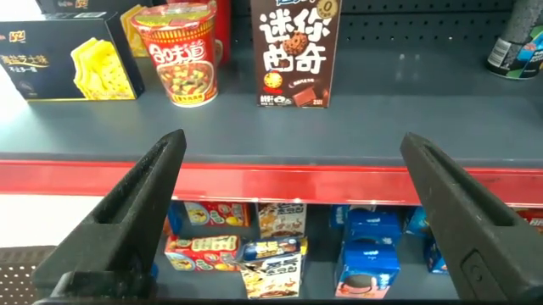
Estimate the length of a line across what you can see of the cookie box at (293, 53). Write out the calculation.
Real size ≈ 8.7 cm
Opposite edges: (255, 53), (335, 53)
Apparent size = 335 - 255 = 80 px
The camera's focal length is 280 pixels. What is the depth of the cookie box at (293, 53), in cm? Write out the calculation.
Depth = focal length · real size / apparent size = 280 · 8.7 / 80 = 30.4 cm
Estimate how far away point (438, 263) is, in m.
0.593
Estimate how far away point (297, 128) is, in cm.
32.4
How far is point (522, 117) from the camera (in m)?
0.328
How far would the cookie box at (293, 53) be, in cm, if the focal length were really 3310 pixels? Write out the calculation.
Depth = focal length · real size / apparent size = 3310 · 8.7 / 80 = 360.0 cm
